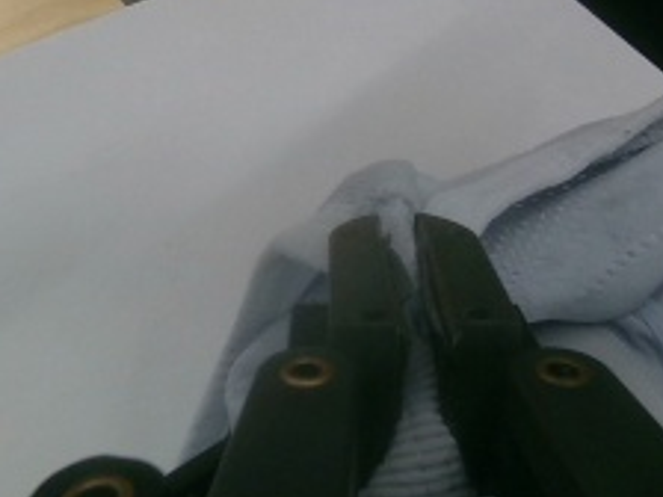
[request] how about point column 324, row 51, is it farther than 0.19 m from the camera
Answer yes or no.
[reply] yes
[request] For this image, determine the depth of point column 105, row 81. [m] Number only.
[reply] 0.303
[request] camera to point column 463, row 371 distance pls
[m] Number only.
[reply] 0.079
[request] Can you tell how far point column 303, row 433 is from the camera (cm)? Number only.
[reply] 6.4
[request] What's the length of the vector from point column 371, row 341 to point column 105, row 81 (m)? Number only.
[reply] 0.265
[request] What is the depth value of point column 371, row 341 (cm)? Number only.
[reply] 8.1
